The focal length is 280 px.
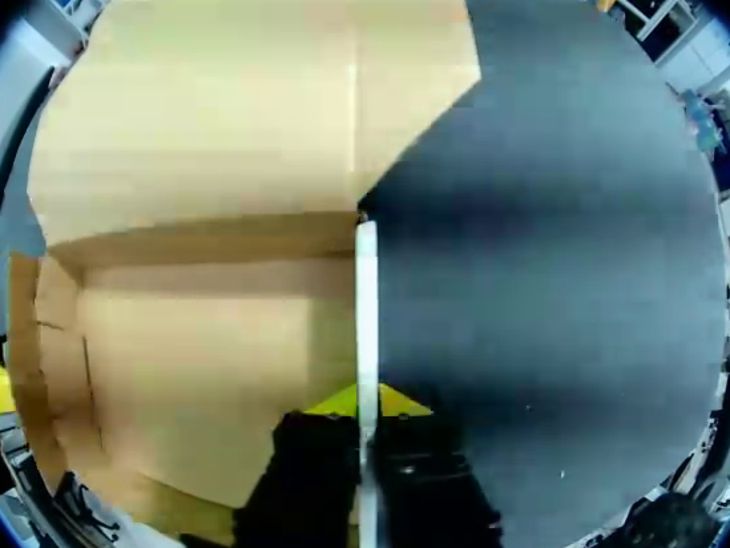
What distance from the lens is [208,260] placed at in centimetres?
10.7

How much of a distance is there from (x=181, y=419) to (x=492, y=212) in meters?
0.185

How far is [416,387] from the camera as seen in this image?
11.0cm

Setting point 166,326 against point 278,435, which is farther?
point 166,326

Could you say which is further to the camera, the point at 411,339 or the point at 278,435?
the point at 411,339

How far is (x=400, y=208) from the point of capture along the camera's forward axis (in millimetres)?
119

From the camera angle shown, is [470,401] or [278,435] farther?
[470,401]

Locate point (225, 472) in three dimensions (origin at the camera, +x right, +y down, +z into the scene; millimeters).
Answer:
(-72, 101, 102)

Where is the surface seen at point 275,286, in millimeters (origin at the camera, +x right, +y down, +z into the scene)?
(-37, 5, 112)

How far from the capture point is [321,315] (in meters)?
0.110

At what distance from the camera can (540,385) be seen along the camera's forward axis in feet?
0.356

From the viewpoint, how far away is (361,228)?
0.287 feet

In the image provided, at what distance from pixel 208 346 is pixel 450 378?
109 mm

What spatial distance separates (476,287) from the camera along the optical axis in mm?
115

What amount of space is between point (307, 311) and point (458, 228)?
0.074 metres

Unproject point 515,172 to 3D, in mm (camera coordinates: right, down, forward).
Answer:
(77, -52, 121)

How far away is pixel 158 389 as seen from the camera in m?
0.107

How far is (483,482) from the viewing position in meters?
0.103

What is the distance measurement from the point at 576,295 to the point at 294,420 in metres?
0.140

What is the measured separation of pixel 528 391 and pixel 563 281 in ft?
0.187

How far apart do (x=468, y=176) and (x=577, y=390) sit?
12.7cm
